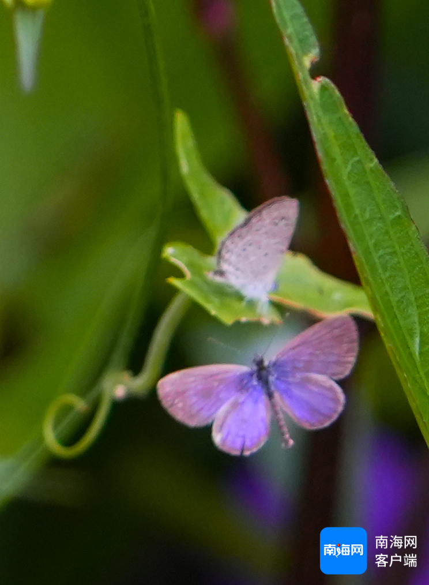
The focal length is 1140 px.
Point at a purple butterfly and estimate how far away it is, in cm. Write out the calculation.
Position in the image: (267, 388)
Edge pixels: (176, 418), (355, 359)
Size in pixels = sqrt((355 - 176)**2 + (418 - 359)**2) = 188 px
True size ~ 2.2 cm
Depth = focal length * true size / size in pixels = 1140 * 2.2 / 188 = 13.3 cm
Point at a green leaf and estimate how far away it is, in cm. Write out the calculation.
Position in the image: (218, 225)
Edge pixels: (176, 150), (371, 317)
Size in pixels = sqrt((371 - 176)**2 + (317 - 150)**2) = 257 px
True size ~ 3.3 cm
Depth = focal length * true size / size in pixels = 1140 * 3.3 / 257 = 14.6 cm
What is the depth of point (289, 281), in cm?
15.0
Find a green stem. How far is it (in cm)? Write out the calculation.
Position in the image: (158, 346)
Edge pixels: (136, 394), (183, 292)
Size in pixels = sqrt((183 - 136)**2 + (394 - 292)**2) = 112 px
True size ~ 1.4 cm
Depth = focal length * true size / size in pixels = 1140 * 1.4 / 112 = 14.2 cm
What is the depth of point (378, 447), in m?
0.19
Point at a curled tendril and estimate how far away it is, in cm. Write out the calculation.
Position in the image: (116, 385)
Edge pixels: (51, 452), (189, 300)
Size in pixels = sqrt((189 - 51)**2 + (452 - 300)**2) = 205 px
True size ~ 2.7 cm
Depth = focal length * true size / size in pixels = 1140 * 2.7 / 205 = 15.0 cm
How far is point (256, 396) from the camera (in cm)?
13.3
